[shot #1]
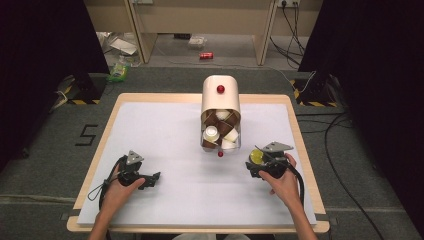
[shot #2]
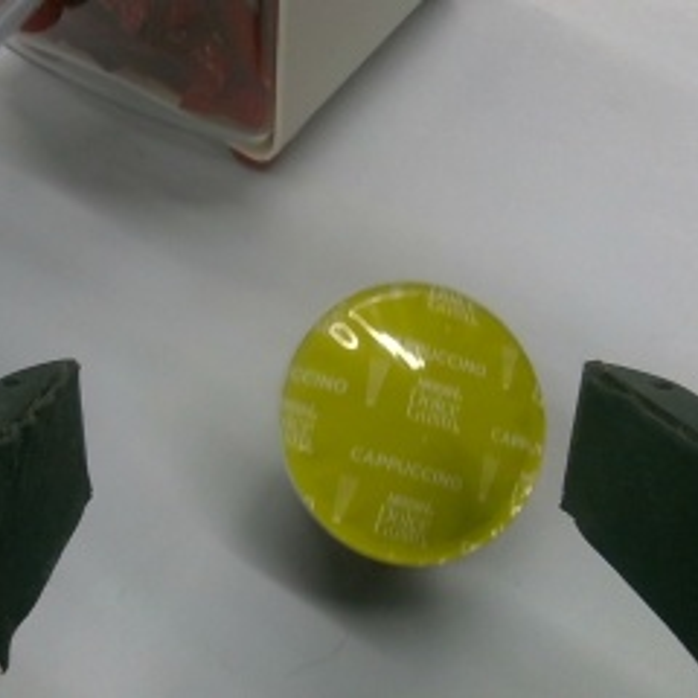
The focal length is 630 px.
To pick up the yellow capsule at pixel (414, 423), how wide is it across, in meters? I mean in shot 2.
0.053 m
